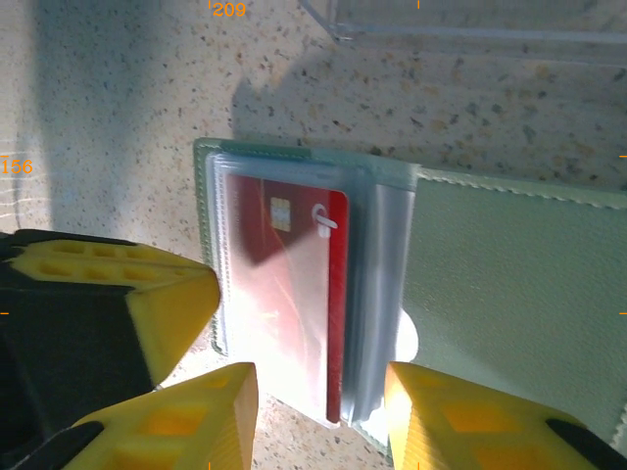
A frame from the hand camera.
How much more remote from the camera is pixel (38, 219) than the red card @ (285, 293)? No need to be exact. 21 cm
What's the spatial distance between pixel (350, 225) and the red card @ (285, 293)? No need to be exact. 4 cm
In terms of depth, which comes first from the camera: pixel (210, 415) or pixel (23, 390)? pixel (210, 415)
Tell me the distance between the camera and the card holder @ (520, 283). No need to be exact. 9 cm
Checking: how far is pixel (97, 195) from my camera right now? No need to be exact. 26 cm
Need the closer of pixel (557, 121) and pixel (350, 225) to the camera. pixel (557, 121)
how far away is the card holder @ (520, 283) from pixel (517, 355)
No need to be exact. 2 cm
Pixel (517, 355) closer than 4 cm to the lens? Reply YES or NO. NO
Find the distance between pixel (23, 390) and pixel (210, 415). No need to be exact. 8 cm
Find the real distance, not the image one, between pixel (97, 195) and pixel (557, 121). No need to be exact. 26 cm
